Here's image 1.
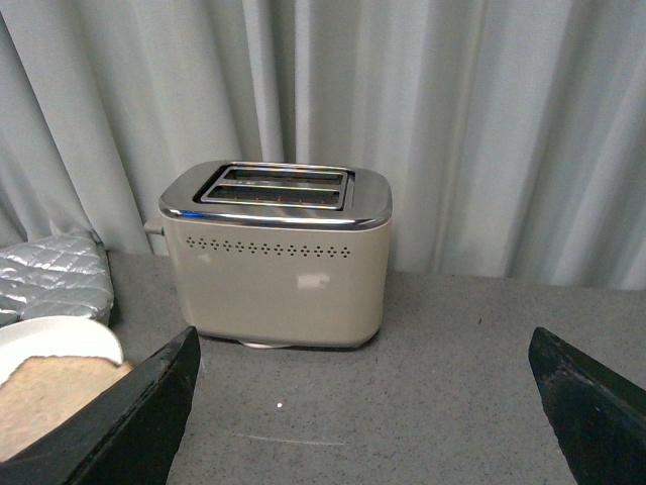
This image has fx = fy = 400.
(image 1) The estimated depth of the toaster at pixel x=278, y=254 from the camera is 408 mm.
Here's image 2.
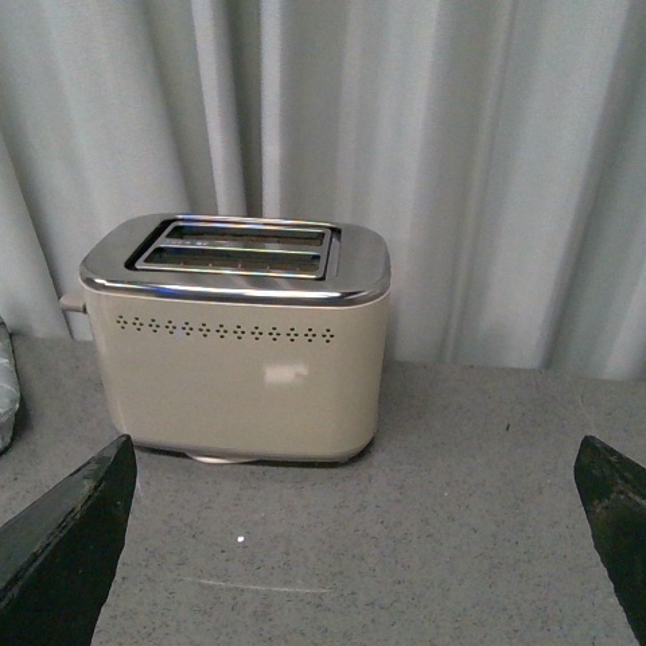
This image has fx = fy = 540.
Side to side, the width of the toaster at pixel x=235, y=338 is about 234 mm.
